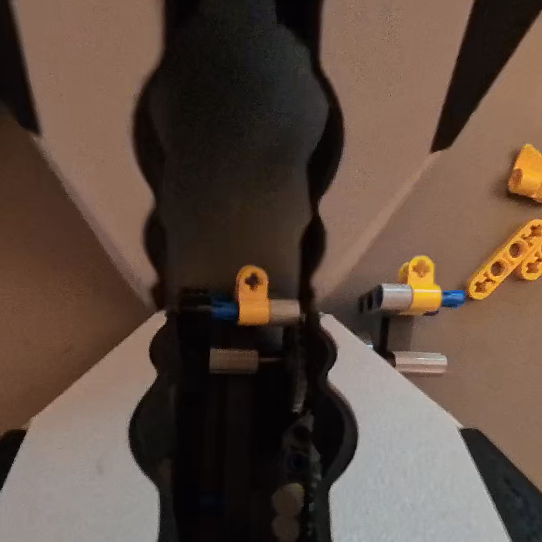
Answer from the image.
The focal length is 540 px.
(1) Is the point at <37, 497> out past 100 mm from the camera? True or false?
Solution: false
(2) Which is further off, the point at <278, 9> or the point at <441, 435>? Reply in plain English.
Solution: Measured from the camera, the farther of the point at <278, 9> and the point at <441, 435> is the point at <278, 9>.
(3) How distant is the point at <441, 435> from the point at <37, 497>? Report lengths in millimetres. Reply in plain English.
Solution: The direct distance between the point at <37, 497> and the point at <441, 435> works out to 66 mm.
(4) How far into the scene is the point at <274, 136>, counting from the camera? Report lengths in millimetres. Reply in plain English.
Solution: The distance between the lens and the point at <274, 136> is 171 mm.
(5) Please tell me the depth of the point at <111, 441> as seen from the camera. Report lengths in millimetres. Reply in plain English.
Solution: Seen from the camera, the point at <111, 441> lies at a depth of 86 mm.
